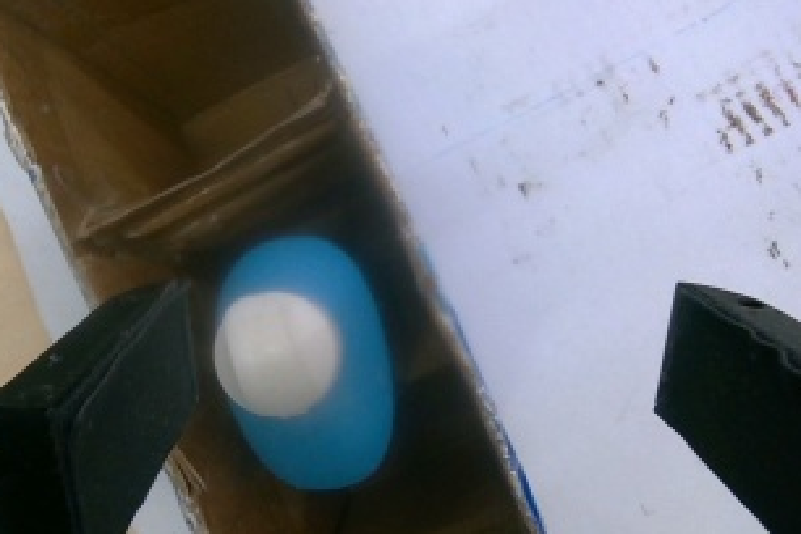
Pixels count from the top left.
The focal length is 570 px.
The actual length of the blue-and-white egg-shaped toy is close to 8.1 centimeters.
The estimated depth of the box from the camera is 34.5 centimeters.
